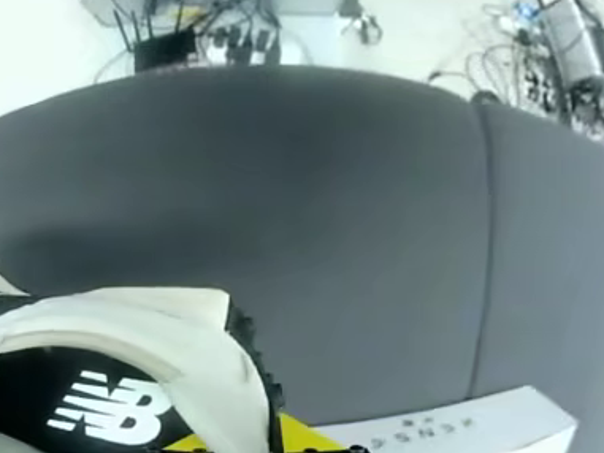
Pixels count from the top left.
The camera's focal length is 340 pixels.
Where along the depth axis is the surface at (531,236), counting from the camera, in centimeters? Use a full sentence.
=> Measured from the camera, the surface at (531,236) is 33 cm away.
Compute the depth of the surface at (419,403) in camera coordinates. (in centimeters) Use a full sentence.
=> Relative to the camera, the surface at (419,403) sits at a depth of 32 cm.
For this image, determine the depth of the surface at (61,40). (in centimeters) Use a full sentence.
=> Measured from the camera, the surface at (61,40) is 96 cm away.
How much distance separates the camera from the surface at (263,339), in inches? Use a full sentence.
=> Relative to the camera, the surface at (263,339) sits at a depth of 12 in.
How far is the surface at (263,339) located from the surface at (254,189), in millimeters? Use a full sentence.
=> The distance from the surface at (263,339) to the surface at (254,189) is 138 mm.
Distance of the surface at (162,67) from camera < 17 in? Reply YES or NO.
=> NO.
